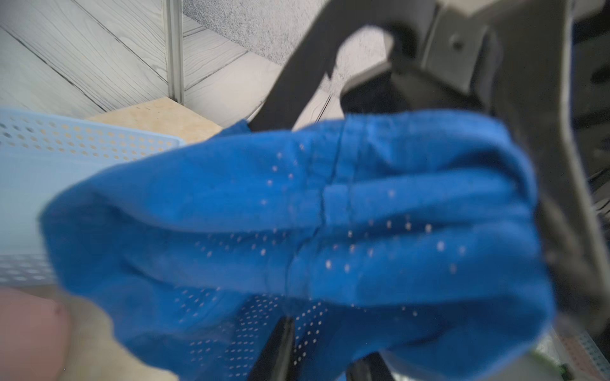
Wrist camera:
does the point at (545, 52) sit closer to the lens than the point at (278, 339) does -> Yes.
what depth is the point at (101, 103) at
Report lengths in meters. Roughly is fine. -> Roughly 0.50 m.
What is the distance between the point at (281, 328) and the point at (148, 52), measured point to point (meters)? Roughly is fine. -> Roughly 0.75 m.
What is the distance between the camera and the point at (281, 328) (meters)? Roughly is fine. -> Roughly 0.08 m.
